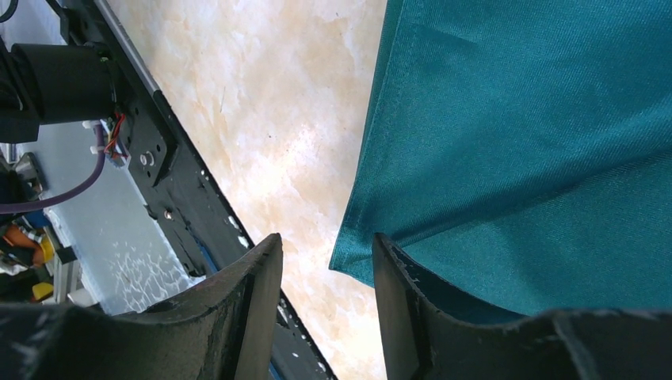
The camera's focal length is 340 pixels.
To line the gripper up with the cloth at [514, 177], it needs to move 7 centimeters to the right.
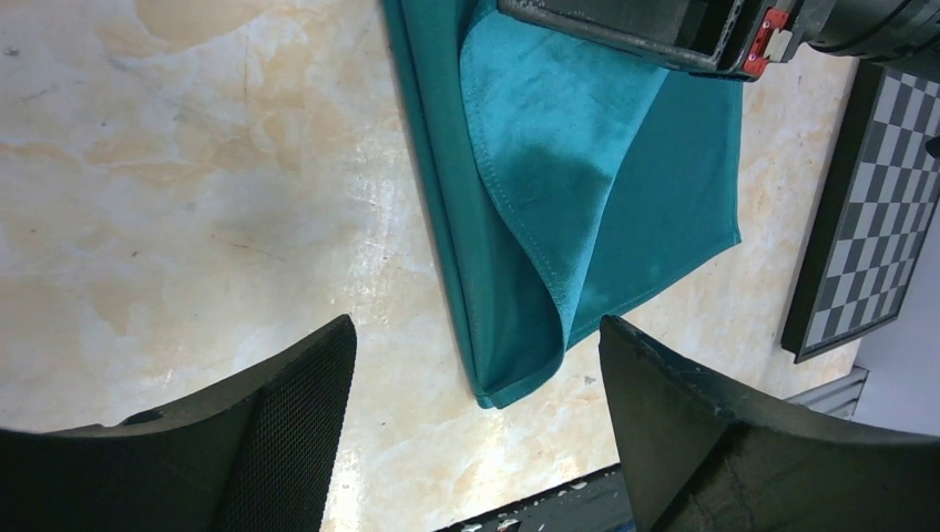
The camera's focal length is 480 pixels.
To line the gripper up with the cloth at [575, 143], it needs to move 5 centimeters to the right.
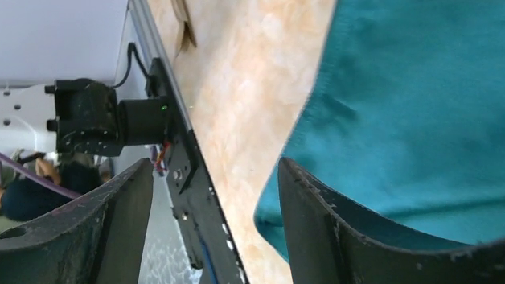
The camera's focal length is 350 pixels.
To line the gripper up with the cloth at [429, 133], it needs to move 10 centimeters to the right.
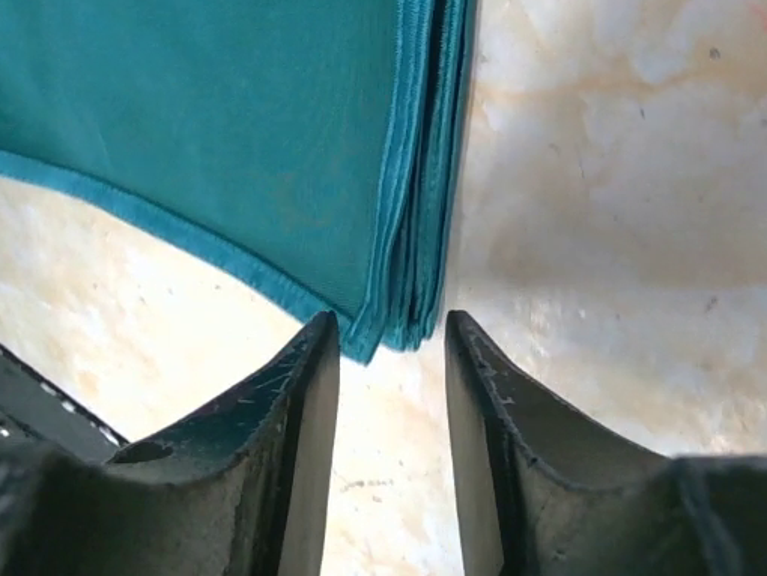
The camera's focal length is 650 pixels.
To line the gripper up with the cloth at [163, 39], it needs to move 6 centimeters to the left.
